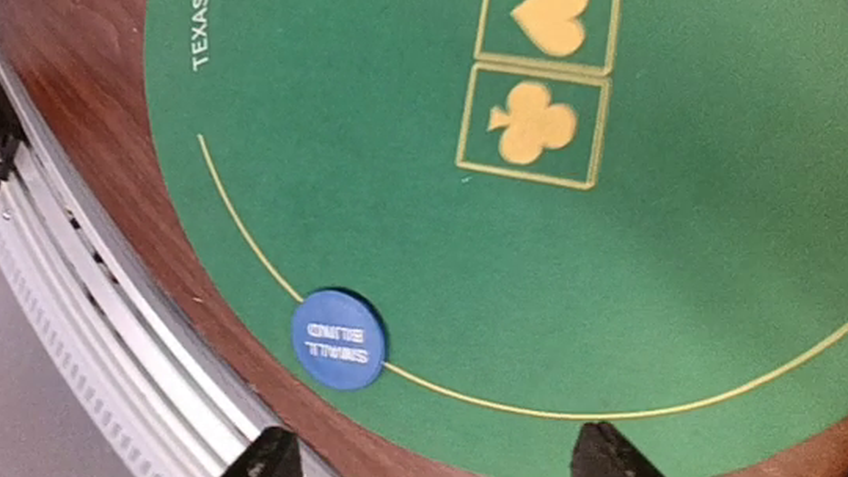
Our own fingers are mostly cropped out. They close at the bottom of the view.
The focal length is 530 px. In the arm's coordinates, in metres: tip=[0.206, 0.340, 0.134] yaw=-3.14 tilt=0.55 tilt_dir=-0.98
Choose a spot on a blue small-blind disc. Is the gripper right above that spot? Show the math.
Blue small-blind disc: pixel (339, 344)
Spot straight below the gripper: (535, 314)
Gap right in the picture ≈ -0.088 m
Gap up in the picture ≈ -0.019 m
Picture right, in the arm's axes = (cos(yaw), sin(yaw)) = (cos(-3.14), sin(-3.14)) = (-1.000, -0.002)
Picture up, in the arm's axes = (-sin(yaw), cos(yaw)) = (0.002, -1.000)
Move = gap right × picture right + gap up × picture up = -0.088 × (-1.000, -0.002) + (-0.019) × (0.002, -1.000) = (0.088, 0.019) m
New position = tip + move = (0.206, 0.340) + (0.088, 0.019) = (0.294, 0.359) m
Length of the move = √(0.088² + 0.019²) = 0.090 m
Lined up (within 0.02 m)? 0.090 ≥ 0.02, so no
